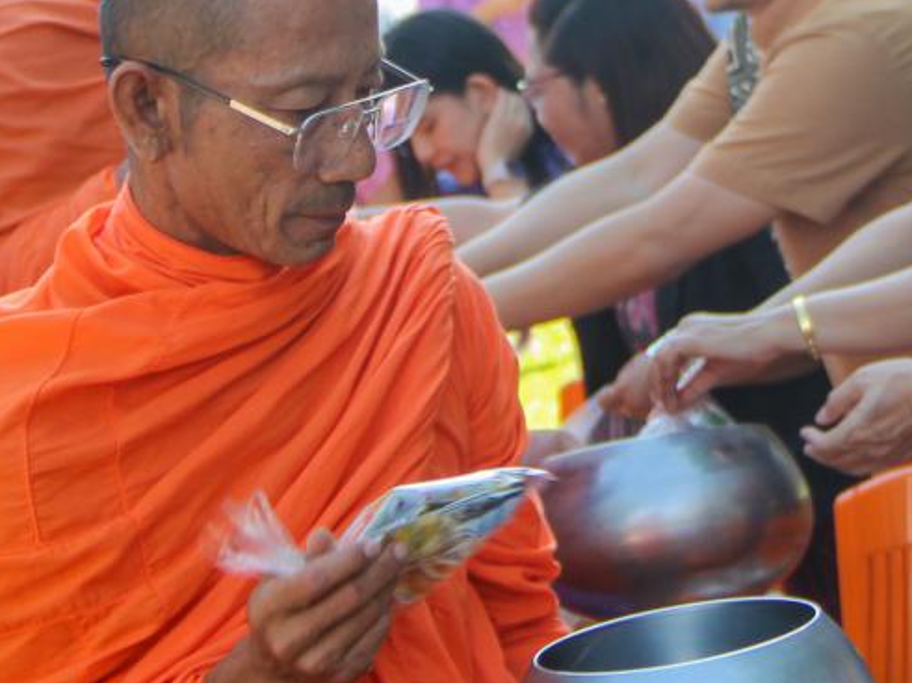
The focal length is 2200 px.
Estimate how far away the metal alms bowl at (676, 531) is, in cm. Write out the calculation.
Edges: (552, 535), (809, 494)
Physical size ≈ 34.7 cm
Size in pixels = √((809 - 552)² + (535 - 494)²) = 260 px
Depth = focal length · physical size / size in pixels = 2200 · 34.7 / 260 = 293.6 cm
